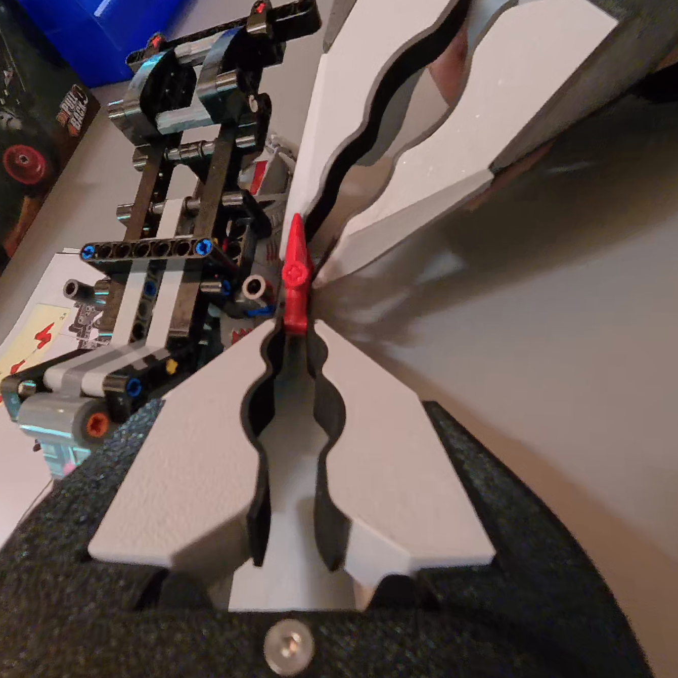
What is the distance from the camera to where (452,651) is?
4.9 cm

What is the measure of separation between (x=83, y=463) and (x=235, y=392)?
3.6cm

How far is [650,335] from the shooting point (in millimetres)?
158

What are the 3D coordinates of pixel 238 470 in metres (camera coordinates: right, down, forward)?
(-0.020, 0.026, 0.075)

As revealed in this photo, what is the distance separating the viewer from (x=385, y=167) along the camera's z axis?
23.4 centimetres

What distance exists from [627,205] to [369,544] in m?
0.183

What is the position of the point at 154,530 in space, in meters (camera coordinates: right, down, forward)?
(-0.031, 0.032, 0.062)

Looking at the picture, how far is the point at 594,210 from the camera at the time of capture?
18.7 cm

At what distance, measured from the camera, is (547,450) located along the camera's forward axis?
0.484 ft

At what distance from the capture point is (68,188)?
0.321m

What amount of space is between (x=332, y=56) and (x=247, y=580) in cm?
18.4

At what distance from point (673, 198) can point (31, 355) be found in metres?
0.336

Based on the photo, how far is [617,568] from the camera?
0.419ft

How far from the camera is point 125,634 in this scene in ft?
0.148

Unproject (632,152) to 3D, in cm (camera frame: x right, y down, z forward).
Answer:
(12.1, -7.7, 19.6)

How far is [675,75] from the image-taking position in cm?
19.0
